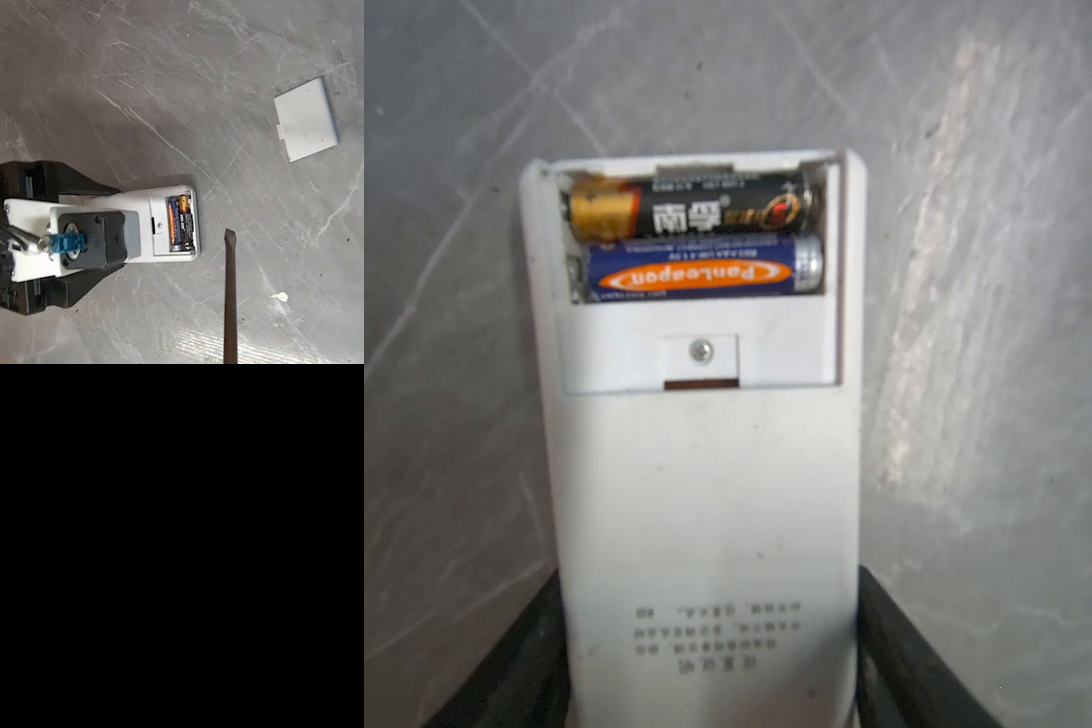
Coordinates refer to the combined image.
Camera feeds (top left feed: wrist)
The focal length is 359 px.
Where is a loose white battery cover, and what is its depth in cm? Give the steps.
Location: (305, 119)
Opposite edges: (293, 88), (317, 152)
Apparent size = sqrt((317 - 293)**2 + (152 - 88)**2) = 68 px
Real size ~ 5.1 cm
Depth = focal length * real size / apparent size = 359 * 5.1 / 68 = 26.9 cm
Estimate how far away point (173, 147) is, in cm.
32.4
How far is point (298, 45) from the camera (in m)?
0.282
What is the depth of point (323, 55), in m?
0.277
